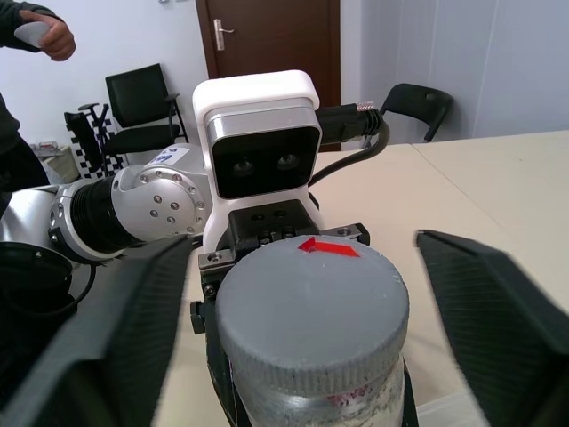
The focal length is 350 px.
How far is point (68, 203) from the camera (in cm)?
24.9
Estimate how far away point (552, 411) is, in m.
0.060
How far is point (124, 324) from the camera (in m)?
0.062
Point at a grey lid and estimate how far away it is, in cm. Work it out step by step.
Position in the image: (313, 322)
Edges: (218, 322), (408, 309)
Size in pixels = sqrt((408 - 218)^2 + (322 - 309)^2) = 190 px
Real size: about 4.6 cm
Distance = focal length * real size / size in pixels = 350 * 4.6 / 190 = 8.5 cm
